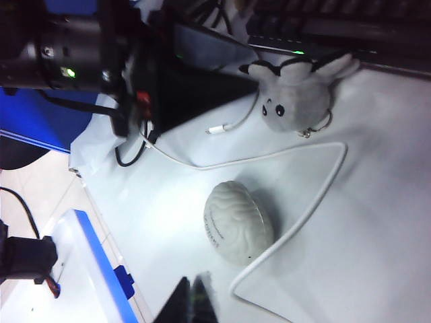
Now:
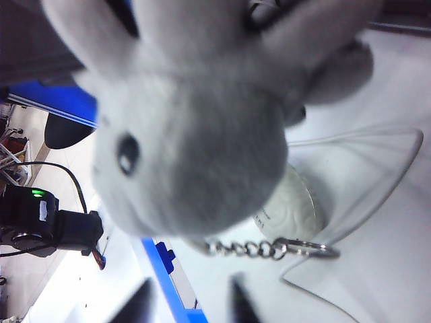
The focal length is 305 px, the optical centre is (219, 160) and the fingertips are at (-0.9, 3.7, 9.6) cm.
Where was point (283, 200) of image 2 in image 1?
[234, 220]
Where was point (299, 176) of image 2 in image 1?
[250, 196]
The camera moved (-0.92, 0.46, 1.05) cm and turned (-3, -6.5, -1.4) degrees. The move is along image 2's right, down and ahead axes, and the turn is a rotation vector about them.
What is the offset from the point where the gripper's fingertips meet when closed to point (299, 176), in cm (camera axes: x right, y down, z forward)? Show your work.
In image 1: (250, 196)
Lens distortion: small
With the camera's turn undone = (250, 196) rotated by (3, 6.5, 1.4) degrees = (285, 182)
Parallax in x = 285 - 299 = -14 px
Pixels from centre = 285 - 219 = 66 px
Depth = (focal length · move right - pixels from centre · move ahead) / parallax = (305 · (-0.92) - 66 · 1.05) / (-14) = (-280.6 - 69.3) / (-14) = -349.9 / (-14) = 25.0 cm
Right of the camera = (x - centre x) · depth / focal length = (299 - 219) · 25.0 / 305 = 6.6 cm
Down from the camera = (y - centre y) · depth / focal length = (176 - 160) · 25.0 / 305 = 1.3 cm
Offset = (right, down, depth) - fingertips = (6.6, 1.3, 25.0) - (-0.9, 3.7, 9.6) = (7.5, -2.4, 15.4) cm
Between the fingers? no
